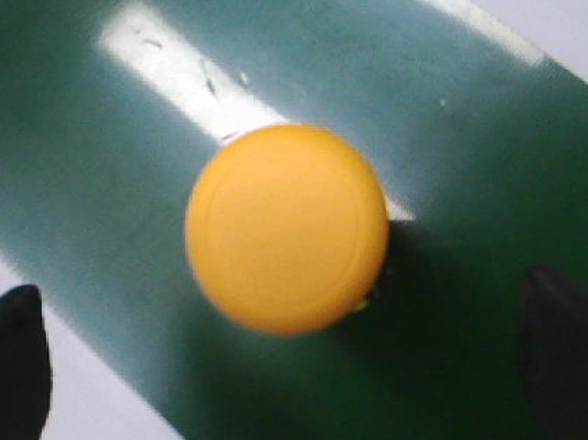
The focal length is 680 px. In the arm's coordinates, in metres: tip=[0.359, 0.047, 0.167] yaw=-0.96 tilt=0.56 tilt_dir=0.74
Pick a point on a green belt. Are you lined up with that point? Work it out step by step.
Green belt: pixel (3, 34)
Spot straight below the gripper: (295, 329)
Gap right in the picture ~ -0.098 m
Gap up in the picture ~ 0.089 m
Picture right, in the arm's axes = (cos(yaw), sin(yaw)) = (cos(-0.96), sin(-0.96)) = (0.574, -0.819)
Picture up, in the arm's axes = (-sin(yaw), cos(yaw)) = (0.819, 0.574)
Move = gap right * picture right + gap up * picture up = -0.098 * (0.574, -0.819) + 0.089 * (0.819, 0.574) = (0.017, 0.131) m
Target = tip + move = (0.359, 0.047) + (0.017, 0.131) = (0.376, 0.178) m
Distance to move = sqrt(0.017**2 + 0.131**2) = 0.132 m
Lined up (within 0.02 m)? 0.132 >= 0.02, so no
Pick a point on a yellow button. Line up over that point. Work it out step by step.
Yellow button: pixel (287, 226)
Spot straight below the gripper: (295, 329)
Gap right in the picture ~ -0.001 m
Gap up in the picture ~ 0.018 m
Picture right, in the arm's axes = (cos(yaw), sin(yaw)) = (cos(-0.96), sin(-0.96)) = (0.574, -0.819)
Picture up, in the arm's axes = (-sin(yaw), cos(yaw)) = (0.819, 0.574)
Move = gap right * picture right + gap up * picture up = -0.001 * (0.574, -0.819) + 0.018 * (0.819, 0.574) = (0.014, 0.011) m
Target = tip + move = (0.359, 0.047) + (0.014, 0.011) = (0.373, 0.058) m
Distance to move = sqrt(0.014**2 + 0.011**2) = 0.018 m
Lined up before moving (within 0.02 m)? 0.018 < 0.02, so yes
